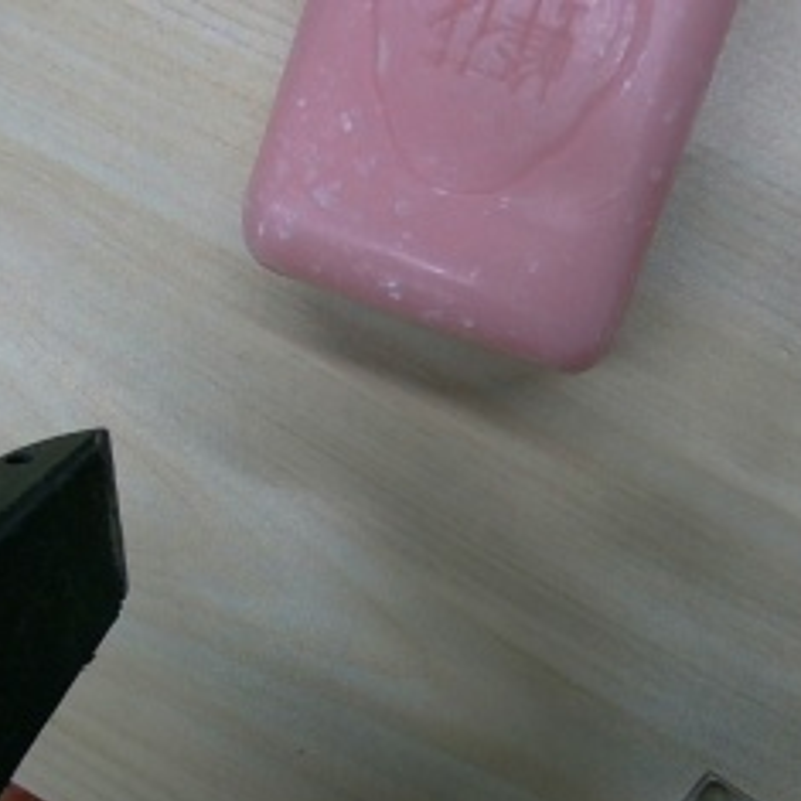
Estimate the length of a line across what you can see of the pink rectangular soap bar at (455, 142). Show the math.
Actual span ≈ 5.0 cm
Edge pixels: (282, 84), (660, 211)
Span in the image = √((660 − 282)² + (211 − 84)²) = 399 px
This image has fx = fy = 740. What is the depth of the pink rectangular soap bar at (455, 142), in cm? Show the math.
Depth = focal length × actual span ÷ span in the image = 740 × 5.0 ÷ 399 = 9.3 cm
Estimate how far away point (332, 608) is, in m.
0.130
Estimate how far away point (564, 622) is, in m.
0.126
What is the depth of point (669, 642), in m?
0.125
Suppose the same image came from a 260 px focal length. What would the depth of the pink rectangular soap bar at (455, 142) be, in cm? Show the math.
Depth = focal length × actual span ÷ span in the image = 260 × 5.0 ÷ 399 = 3.3 cm
